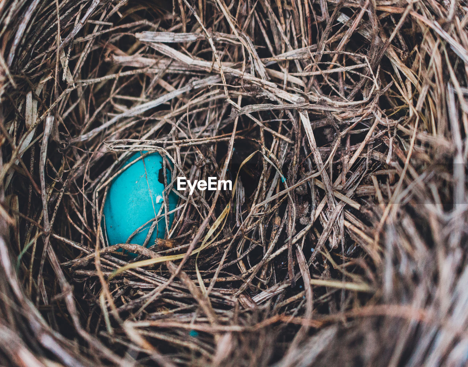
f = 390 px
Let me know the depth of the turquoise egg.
10.5 cm from the camera.
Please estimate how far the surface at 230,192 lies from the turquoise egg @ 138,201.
Just about 2.6 cm.
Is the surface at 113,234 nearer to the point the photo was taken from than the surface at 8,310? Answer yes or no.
no
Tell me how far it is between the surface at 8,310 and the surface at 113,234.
Just about 3.2 cm.
